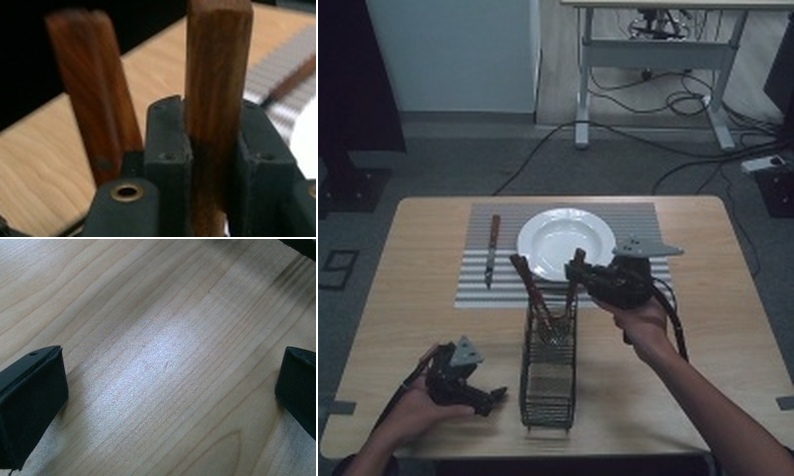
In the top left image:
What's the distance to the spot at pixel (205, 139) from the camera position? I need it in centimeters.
8 centimeters
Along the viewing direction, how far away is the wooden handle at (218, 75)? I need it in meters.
0.08 meters
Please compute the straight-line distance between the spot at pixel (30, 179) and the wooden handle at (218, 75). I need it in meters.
0.39 meters
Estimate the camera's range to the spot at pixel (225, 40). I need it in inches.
3 inches
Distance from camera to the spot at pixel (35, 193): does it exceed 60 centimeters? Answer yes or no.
no
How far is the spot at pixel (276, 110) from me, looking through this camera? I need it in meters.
0.40 meters
